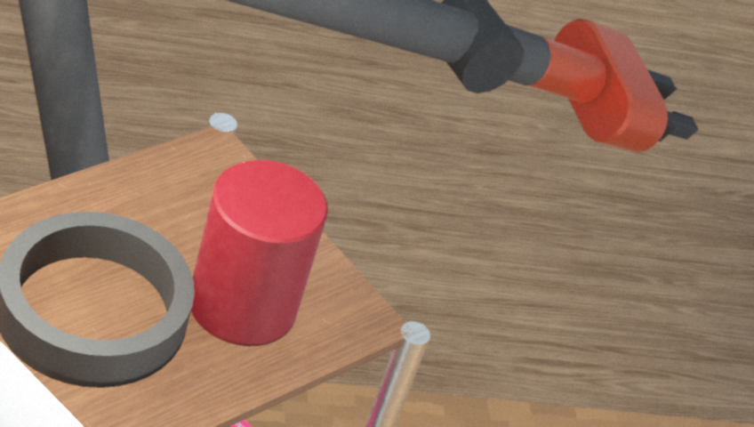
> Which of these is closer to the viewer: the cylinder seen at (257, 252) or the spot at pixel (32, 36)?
The cylinder seen at (257, 252).
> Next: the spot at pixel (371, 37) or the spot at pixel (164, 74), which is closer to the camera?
The spot at pixel (371, 37).
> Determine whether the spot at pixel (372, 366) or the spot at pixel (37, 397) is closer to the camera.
The spot at pixel (37, 397).
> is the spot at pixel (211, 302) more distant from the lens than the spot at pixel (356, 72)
No.
